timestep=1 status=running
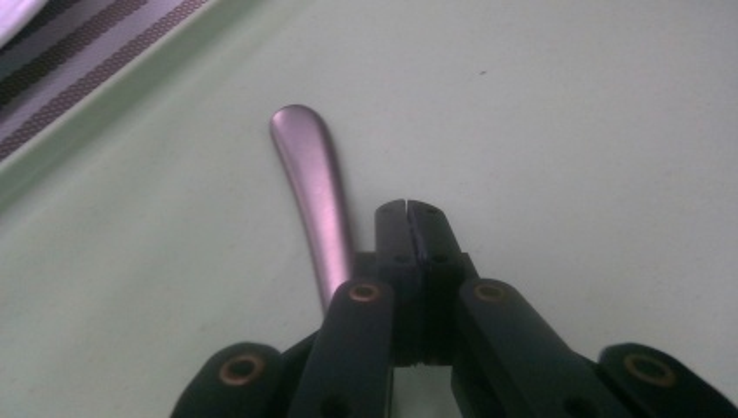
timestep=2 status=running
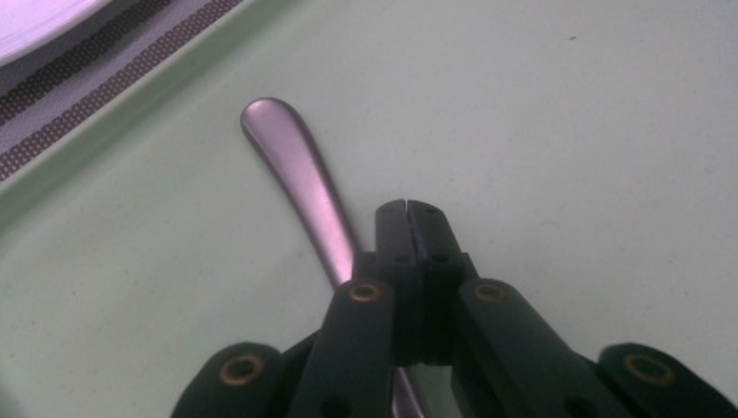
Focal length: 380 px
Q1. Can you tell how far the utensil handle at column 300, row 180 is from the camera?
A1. approx. 12.1 centimeters

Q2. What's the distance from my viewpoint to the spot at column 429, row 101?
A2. approx. 13.3 centimeters

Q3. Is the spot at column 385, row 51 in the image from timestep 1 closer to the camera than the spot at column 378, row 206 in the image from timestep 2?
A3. nope

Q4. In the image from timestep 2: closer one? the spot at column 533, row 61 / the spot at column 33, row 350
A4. the spot at column 33, row 350

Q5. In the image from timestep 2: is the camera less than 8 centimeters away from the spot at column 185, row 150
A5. nope

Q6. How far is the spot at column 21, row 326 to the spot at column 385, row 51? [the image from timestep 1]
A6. approx. 14.6 centimeters

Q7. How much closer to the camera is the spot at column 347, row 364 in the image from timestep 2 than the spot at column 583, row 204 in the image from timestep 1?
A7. 7.1 centimeters

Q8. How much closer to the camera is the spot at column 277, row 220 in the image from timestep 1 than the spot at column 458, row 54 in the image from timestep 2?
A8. 2.1 centimeters

